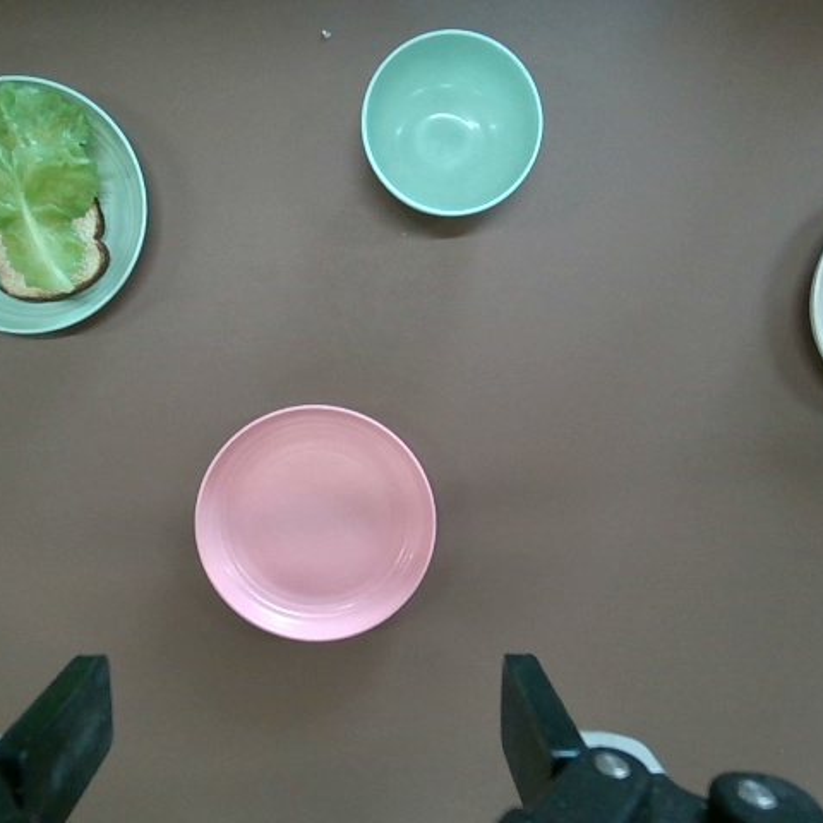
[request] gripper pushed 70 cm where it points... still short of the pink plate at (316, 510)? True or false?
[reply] False.
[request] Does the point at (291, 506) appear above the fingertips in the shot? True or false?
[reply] True.
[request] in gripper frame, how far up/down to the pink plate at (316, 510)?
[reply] 5.0 cm down.
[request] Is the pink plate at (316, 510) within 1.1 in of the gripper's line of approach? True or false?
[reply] False.
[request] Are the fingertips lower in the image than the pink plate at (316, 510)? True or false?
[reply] True.
